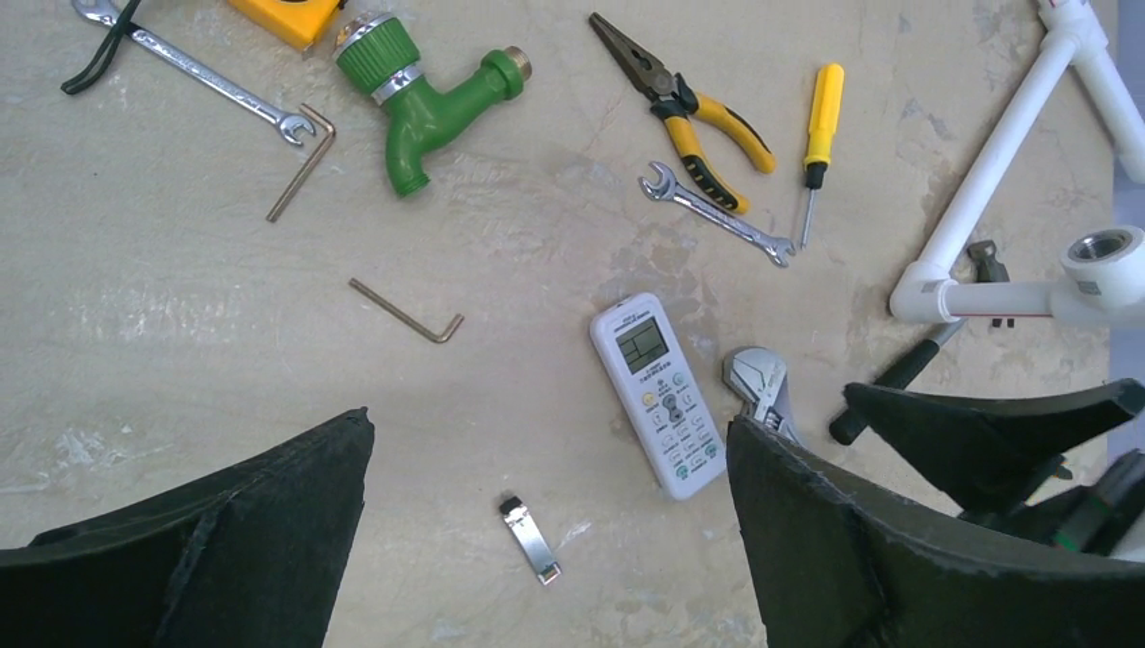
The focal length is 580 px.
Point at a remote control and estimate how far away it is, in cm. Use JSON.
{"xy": [633, 338], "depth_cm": 35.8}
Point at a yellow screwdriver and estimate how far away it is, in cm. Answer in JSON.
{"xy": [828, 84], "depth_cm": 43.4}
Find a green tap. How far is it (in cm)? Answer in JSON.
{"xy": [376, 54], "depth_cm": 28.1}
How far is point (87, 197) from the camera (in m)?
0.263
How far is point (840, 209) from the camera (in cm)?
45.7
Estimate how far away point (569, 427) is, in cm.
36.0
